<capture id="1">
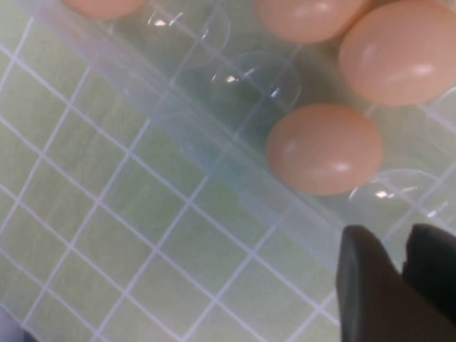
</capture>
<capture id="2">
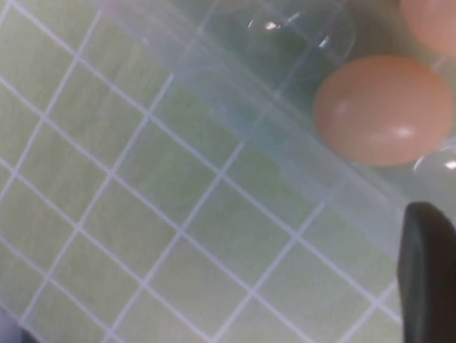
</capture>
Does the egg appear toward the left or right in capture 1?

right

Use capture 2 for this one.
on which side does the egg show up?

right

